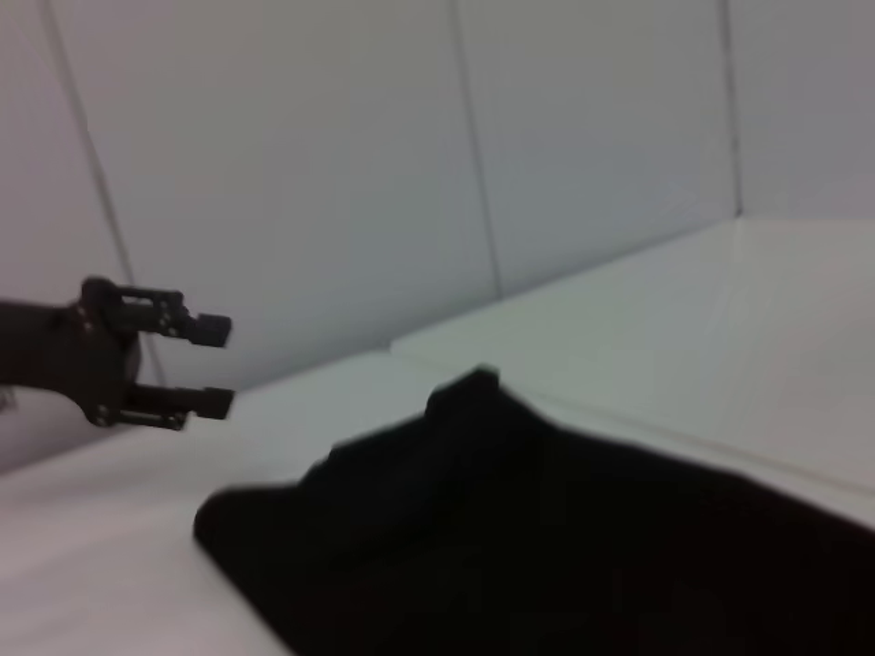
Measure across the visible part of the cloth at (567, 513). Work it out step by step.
Physical size ≈ 36.0 cm
Opposite edges: (198, 513), (823, 513)
Size in the image = 823 - 198 = 625 px
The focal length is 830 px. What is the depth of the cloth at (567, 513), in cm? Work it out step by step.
Depth = focal length * physical size / size in the image = 830 * 36.0 / 625 = 47.8 cm
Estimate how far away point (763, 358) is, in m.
0.645
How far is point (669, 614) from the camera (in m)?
0.369
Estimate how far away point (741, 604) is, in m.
0.365
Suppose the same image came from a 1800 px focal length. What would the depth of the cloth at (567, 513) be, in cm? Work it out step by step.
Depth = focal length * physical size / size in the image = 1800 * 36.0 / 625 = 103.7 cm
